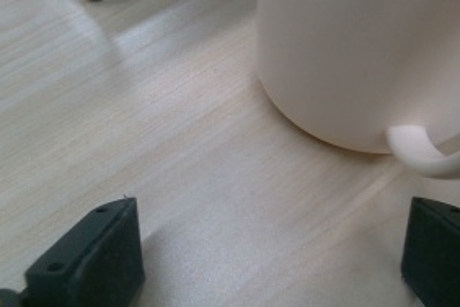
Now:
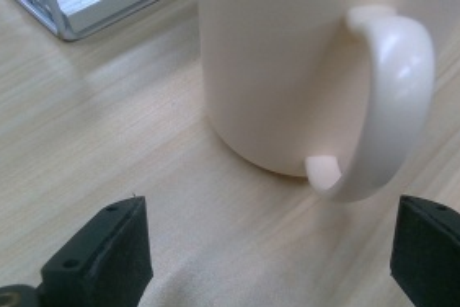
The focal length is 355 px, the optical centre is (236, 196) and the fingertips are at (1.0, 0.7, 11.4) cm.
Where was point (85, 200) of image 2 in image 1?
[118, 176]
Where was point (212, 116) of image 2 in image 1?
[266, 81]
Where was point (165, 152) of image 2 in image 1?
[209, 123]
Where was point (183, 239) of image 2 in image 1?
[235, 223]
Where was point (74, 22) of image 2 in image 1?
out of view
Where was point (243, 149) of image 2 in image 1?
[304, 119]
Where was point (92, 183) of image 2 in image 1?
[125, 157]
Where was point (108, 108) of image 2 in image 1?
[142, 73]
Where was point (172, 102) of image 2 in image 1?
[214, 67]
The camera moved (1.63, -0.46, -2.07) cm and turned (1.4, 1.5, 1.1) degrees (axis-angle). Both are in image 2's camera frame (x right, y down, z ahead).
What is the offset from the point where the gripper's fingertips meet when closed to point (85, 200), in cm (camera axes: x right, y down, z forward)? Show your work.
Same point in image 1: (118, 176)
Lens distortion: small
Corrected for the turn = (118, 176) rotated by (-1.4, -1.5, -1.1) degrees = (107, 187)
Parallax in x = 107 − 85 = 22 px
Pixels from centre = 107 − 236 = -129 px
Depth = (focal length × move right − pixels from centre × move ahead) ÷ parallax = (355 × 1.63 − (-129) × (-2.07)) ÷ 22 = (578.65 − 267.03) ÷ 22 = 311.62 ÷ 22 = 14.2 cm
Right of the camera = (x − centre x) × depth ÷ focal length = (85 − 236) × 14.2 ÷ 355 = -6.0 cm
Down from the camera = (y − centre y) × depth ÷ focal length = (200 − 196) × 14.2 ÷ 355 = 0.2 cm
From the fingertips = (right, down, depth) − fingertips = (-6.0, 0.2, 14.2) − (1.0, 0.7, 11.4) = (-7.0, -0.5, 2.8) cm
Between the fingers? no
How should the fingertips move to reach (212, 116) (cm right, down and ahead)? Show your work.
Same point in image 1: (266, 81)
Lens distortion: small
Corrected for the turn = (266, 81) rotated by (-1.4, -1.5, -1.1) degrees = (254, 90)
Parallax in x = 254 − 212 = 42 px
Pixels from centre = 254 − 236 = 18 px
Depth = (focal length × move right − pixels from centre × move ahead) ÷ parallax = (355 × 1.63 − 18 × (-2.07)) ÷ 42 = (578.65 − (-37.26)) ÷ 42 = 615.91 ÷ 42 = 14.7 cm
Right of the camera = (x − centre x) × depth ÷ focal length = (212 − 236) × 14.7 ÷ 355 = -1.0 cm
Down from the camera = (y − centre y) × depth ÷ focal length = (116 − 196) × 14.7 ÷ 355 = -3.3 cm
From the fingertips = (right, down, depth) − fingertips = (-1.0, -3.3, 14.7) − (1.0, 0.7, 11.4) = (-2.0, -4.0, 3.3) cm
Between the fingers? no
